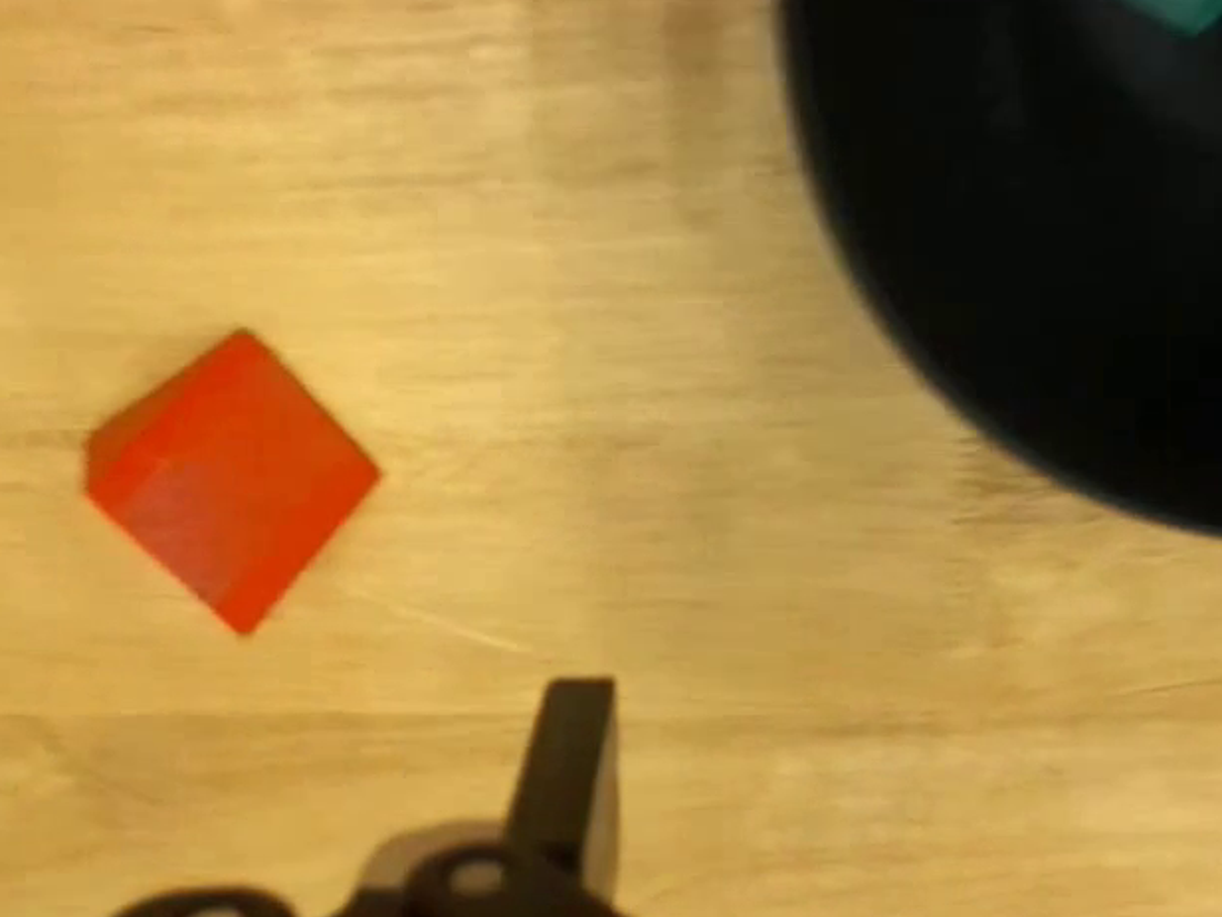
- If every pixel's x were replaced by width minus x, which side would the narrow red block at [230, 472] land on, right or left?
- right
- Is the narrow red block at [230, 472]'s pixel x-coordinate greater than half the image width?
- no
